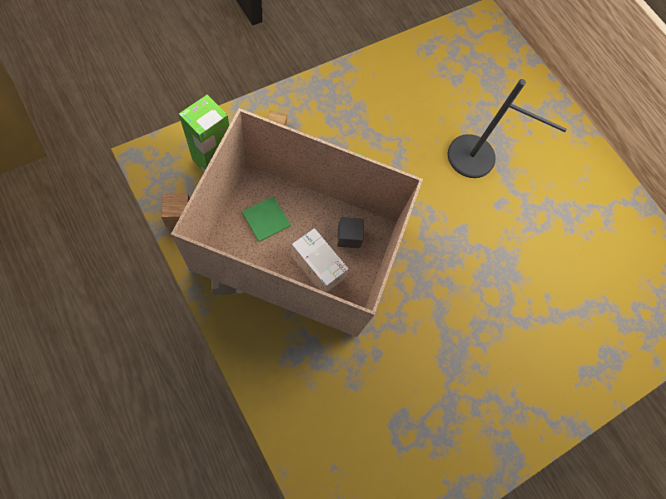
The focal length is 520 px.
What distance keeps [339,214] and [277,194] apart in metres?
0.154

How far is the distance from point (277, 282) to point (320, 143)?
0.298 meters

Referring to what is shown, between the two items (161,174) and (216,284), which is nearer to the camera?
(216,284)

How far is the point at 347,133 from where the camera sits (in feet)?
4.357

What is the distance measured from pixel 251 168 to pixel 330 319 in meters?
0.427

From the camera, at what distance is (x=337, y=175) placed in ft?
3.783

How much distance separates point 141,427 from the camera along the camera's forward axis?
1.891 m

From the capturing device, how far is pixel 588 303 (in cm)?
123.6

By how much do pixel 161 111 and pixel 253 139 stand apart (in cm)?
138.1

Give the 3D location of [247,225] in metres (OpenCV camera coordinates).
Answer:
(-0.197, -0.055, 1.213)

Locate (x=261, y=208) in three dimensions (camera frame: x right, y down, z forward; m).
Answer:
(-0.166, -0.096, 1.223)

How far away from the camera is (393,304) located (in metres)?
1.186

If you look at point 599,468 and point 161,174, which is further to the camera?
point 599,468

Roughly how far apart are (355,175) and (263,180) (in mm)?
249

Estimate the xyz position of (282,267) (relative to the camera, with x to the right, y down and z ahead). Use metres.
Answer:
(-0.114, 0.041, 1.187)

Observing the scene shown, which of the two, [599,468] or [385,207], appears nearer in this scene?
[385,207]

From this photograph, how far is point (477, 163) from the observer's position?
51.99 inches

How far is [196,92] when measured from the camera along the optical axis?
2391 millimetres

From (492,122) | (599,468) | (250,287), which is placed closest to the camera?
(250,287)

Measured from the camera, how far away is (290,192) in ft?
4.109

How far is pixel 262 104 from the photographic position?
1332mm

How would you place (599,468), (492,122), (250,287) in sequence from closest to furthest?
(250,287) < (492,122) < (599,468)

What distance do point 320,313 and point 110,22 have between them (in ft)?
6.916
